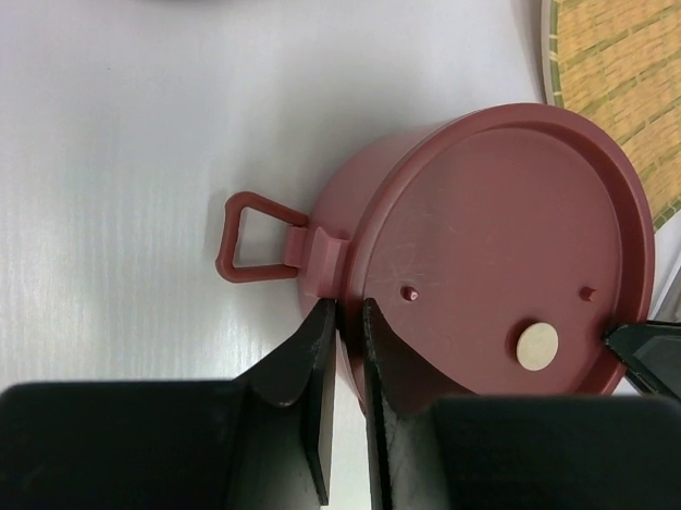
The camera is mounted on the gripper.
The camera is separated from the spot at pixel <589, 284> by 18 cm.
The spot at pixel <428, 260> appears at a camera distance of 15 cm.
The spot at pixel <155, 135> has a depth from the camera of 17 cm.
